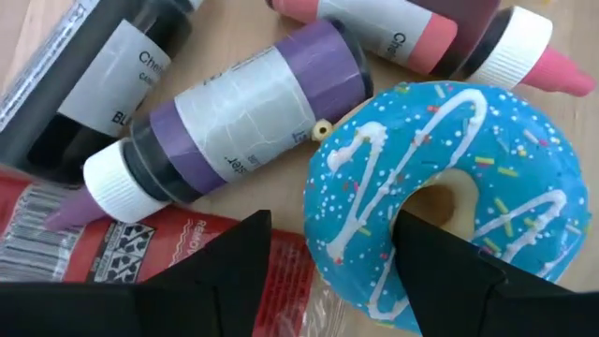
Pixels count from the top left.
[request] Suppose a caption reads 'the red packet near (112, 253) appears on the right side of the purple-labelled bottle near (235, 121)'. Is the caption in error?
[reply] yes
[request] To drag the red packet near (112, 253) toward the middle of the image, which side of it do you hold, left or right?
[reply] right
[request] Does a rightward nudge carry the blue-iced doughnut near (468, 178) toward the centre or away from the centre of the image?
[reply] away from the centre
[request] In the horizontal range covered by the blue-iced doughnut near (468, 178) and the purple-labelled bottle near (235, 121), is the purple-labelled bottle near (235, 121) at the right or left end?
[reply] left
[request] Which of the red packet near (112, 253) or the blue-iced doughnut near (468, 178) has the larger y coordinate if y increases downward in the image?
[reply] the red packet
